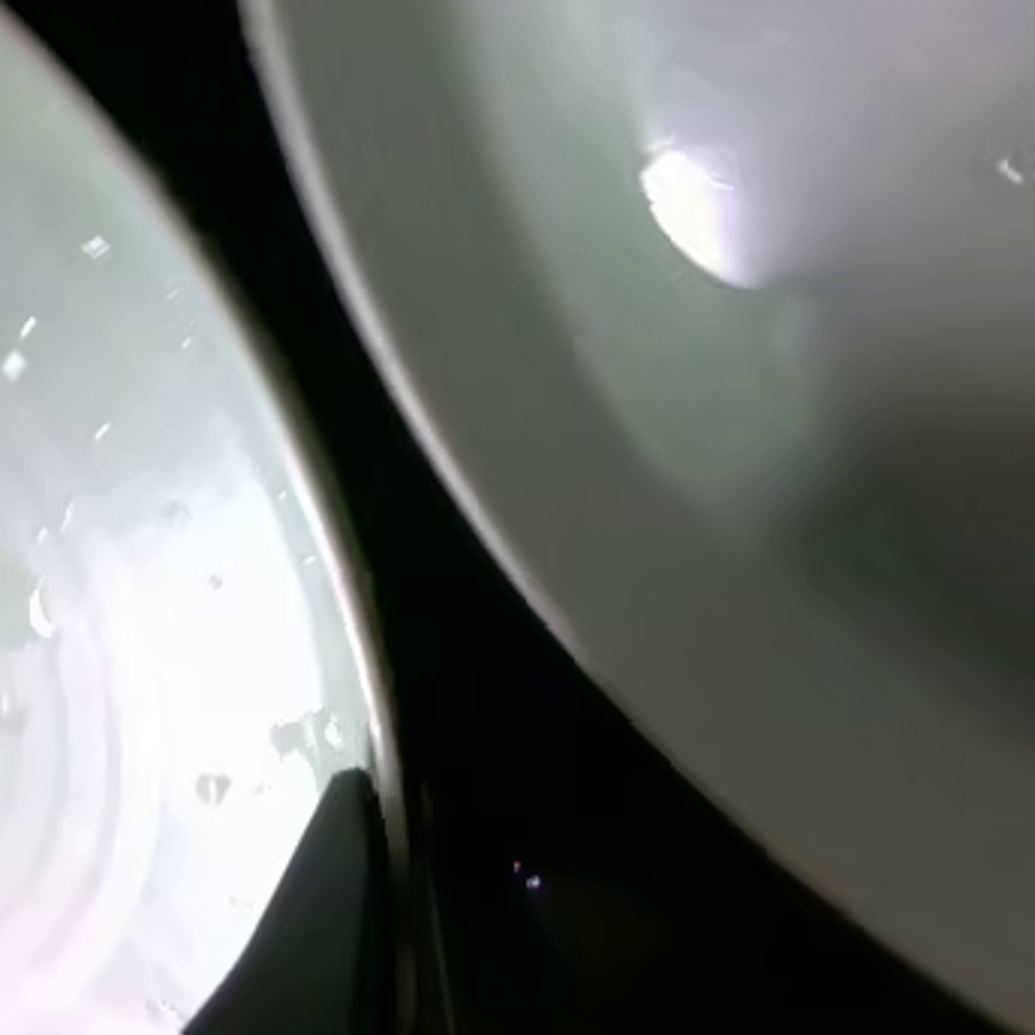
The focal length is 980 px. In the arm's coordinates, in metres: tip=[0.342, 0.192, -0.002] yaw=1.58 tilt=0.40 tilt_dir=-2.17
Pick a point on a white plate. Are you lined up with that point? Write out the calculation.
White plate: pixel (865, 344)
Spot straight below the gripper: (394, 812)
Offset right in the picture: about 0.039 m
Offset up in the picture: about 0.050 m
Picture right, in the arm's axes = (cos(yaw), sin(yaw)) = (cos(1.58), sin(1.58)) = (-0.009, 1.000)
Picture up, in the arm's axes = (-sin(yaw), cos(yaw)) = (-1.000, -0.009)
Move = offset right * picture right + offset up * picture up = 0.039 * (-0.009, 1.000) + 0.050 * (-1.000, -0.009) = (-0.050, 0.039) m
New position = tip + move = (0.342, 0.192) + (-0.050, 0.039) = (0.292, 0.231) m
Length of the move = sqrt((-0.050)^2 + 0.039^2) = 0.063 m
Lined up (within 0.02 m)? 0.063 >= 0.02, so no
